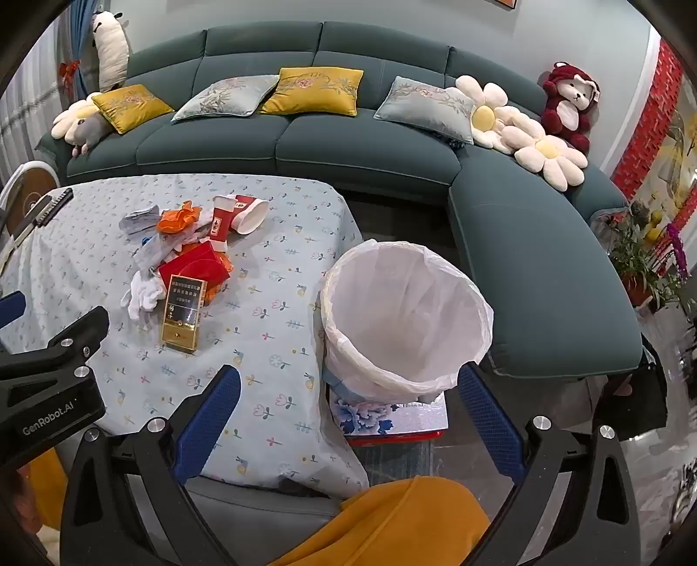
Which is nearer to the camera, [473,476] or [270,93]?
[473,476]

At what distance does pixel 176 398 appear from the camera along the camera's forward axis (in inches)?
10.64

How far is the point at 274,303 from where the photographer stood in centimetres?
37.6

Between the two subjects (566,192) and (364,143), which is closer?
(364,143)

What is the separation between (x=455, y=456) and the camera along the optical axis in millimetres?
658

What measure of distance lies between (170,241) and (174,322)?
0.14m

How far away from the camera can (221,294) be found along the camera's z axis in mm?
371

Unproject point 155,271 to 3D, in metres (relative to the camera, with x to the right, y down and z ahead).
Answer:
(-0.305, -0.033, 0.343)

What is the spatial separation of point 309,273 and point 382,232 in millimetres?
827

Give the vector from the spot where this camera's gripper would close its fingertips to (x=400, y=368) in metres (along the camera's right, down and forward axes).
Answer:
(0.103, 0.122, 0.413)

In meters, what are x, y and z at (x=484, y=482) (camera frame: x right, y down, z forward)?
(0.419, 0.592, 0.609)

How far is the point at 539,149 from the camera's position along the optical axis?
999 millimetres

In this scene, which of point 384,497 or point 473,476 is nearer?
point 384,497

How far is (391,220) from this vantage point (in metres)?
1.23

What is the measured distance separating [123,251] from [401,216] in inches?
45.63

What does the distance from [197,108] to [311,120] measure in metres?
0.55

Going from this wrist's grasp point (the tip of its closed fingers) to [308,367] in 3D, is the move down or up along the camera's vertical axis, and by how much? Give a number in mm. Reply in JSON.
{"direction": "down", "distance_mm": 57}

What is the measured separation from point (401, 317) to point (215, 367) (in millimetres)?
373

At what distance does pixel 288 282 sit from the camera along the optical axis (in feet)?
1.31

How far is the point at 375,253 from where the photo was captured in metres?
0.44

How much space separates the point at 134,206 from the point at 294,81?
941 millimetres

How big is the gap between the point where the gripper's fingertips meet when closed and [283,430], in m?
0.20

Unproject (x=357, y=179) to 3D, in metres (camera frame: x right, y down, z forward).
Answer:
(0.029, -0.432, 0.969)

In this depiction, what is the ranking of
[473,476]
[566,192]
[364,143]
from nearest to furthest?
[473,476] → [364,143] → [566,192]

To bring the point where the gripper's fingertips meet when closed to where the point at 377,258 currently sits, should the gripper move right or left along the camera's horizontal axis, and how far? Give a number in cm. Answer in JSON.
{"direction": "right", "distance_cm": 4.4}

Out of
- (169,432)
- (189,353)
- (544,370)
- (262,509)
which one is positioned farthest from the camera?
(544,370)

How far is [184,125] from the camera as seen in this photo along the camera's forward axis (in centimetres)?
86.0
